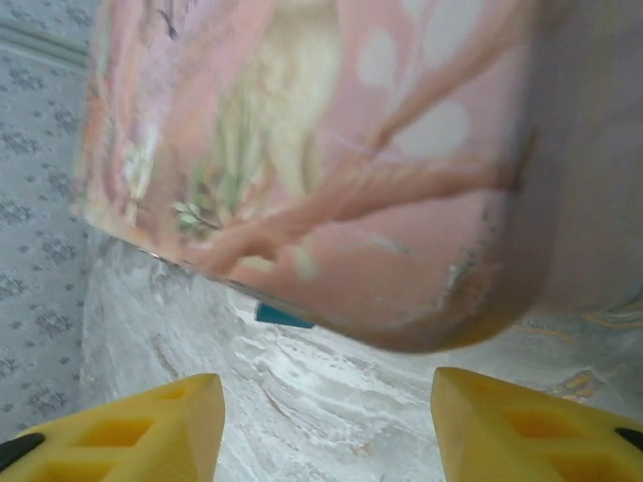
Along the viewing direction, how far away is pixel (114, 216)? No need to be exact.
about 14 cm
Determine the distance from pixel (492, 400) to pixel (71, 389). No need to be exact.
about 72 cm
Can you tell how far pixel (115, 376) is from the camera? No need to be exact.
about 43 cm
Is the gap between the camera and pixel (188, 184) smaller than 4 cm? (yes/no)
no
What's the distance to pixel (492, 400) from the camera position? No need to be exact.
about 7 cm
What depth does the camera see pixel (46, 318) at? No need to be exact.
about 61 cm
